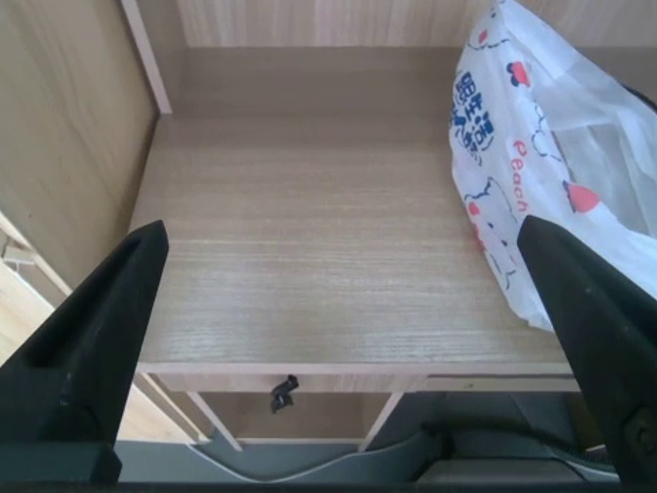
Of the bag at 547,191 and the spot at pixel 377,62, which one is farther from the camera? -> spot at pixel 377,62
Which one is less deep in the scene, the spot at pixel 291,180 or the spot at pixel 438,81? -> spot at pixel 291,180
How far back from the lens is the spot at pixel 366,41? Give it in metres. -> 0.647
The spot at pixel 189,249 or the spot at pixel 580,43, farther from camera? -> spot at pixel 580,43
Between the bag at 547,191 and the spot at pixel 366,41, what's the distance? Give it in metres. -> 0.386
